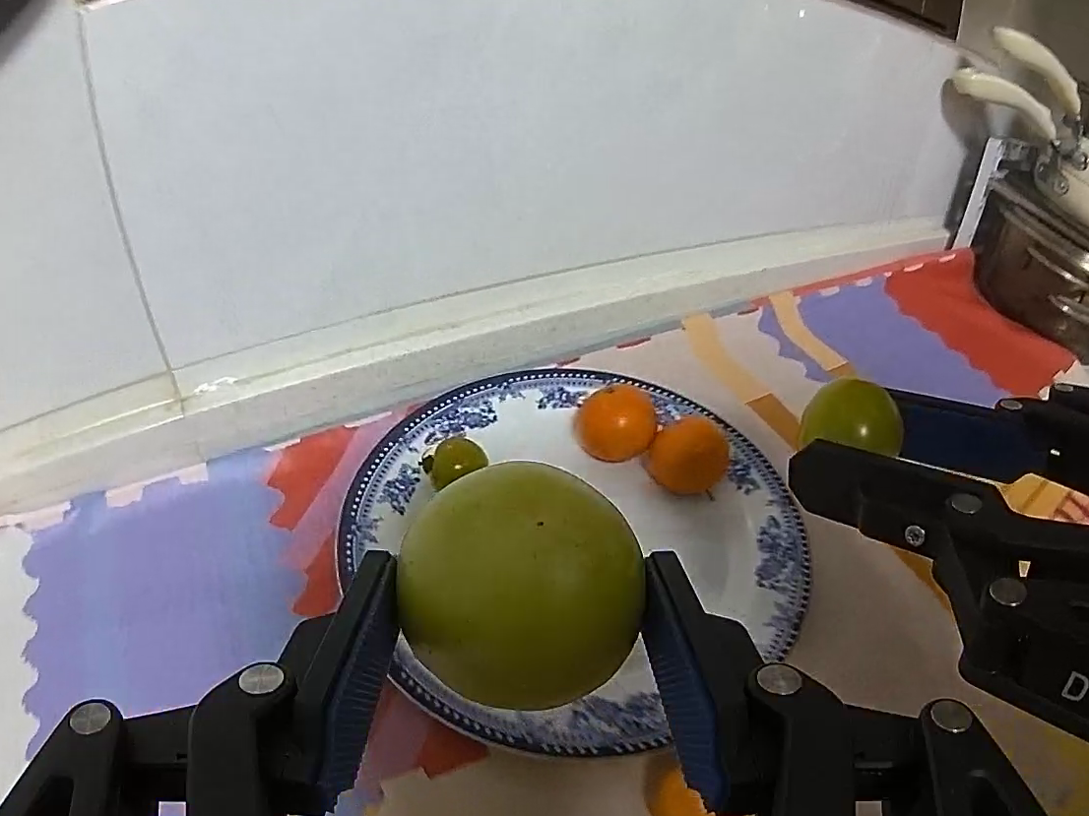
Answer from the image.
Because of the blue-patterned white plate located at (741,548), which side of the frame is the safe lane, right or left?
left
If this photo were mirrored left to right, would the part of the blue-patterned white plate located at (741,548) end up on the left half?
yes
